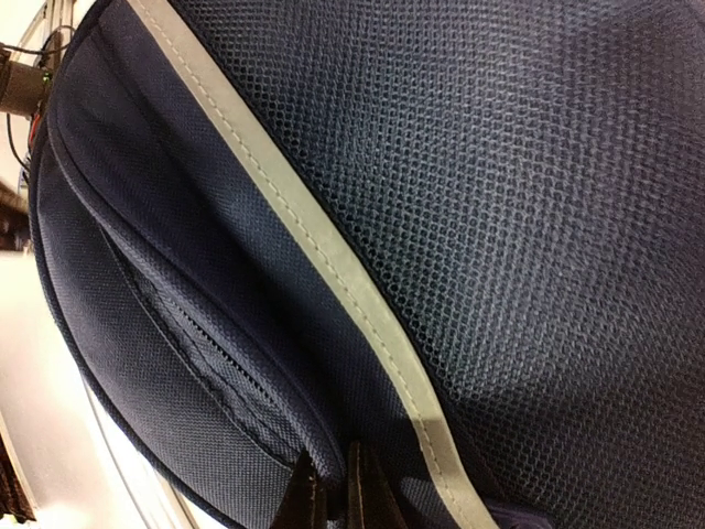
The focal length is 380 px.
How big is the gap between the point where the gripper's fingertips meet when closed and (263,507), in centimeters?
3.4

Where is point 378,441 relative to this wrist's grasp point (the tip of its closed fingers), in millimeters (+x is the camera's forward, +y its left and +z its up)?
(-6, -6, 7)

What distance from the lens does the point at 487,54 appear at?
7.1 cm

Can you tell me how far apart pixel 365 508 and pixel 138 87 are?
0.126 meters

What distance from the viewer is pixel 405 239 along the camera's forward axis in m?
0.082

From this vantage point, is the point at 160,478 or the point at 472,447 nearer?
the point at 472,447

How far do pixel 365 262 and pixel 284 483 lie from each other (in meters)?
0.065

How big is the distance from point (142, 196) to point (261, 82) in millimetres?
43

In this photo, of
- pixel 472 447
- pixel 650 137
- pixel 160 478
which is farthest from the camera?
pixel 160 478

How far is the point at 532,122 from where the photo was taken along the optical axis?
0.070m

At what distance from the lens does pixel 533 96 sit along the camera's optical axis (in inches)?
2.70

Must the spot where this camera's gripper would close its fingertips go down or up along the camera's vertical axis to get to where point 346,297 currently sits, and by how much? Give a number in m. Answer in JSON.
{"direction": "up", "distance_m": 0.044}

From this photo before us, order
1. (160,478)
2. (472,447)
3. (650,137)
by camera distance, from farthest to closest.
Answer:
1. (160,478)
2. (472,447)
3. (650,137)

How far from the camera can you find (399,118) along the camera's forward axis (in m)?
0.078

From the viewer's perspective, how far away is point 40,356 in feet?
1.153

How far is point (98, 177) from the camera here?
0.091 meters

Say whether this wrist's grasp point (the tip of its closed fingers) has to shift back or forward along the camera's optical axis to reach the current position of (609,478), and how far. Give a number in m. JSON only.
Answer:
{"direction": "back", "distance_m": 0.024}

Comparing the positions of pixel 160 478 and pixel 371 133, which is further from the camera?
pixel 160 478

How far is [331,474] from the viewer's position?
0.077m

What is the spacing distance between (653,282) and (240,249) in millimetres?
100

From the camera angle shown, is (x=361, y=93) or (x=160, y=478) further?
(x=160, y=478)

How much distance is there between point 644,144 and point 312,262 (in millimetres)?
80

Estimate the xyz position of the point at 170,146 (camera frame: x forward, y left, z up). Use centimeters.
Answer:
(9.5, 4.9, 3.3)

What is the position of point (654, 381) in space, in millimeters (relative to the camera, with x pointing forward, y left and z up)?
(66, -73, -27)

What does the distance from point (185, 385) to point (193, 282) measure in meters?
0.037

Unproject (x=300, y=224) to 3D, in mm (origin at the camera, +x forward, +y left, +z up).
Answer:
(86, 10, 9)

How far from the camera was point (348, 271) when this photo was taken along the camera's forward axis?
8.5 centimetres
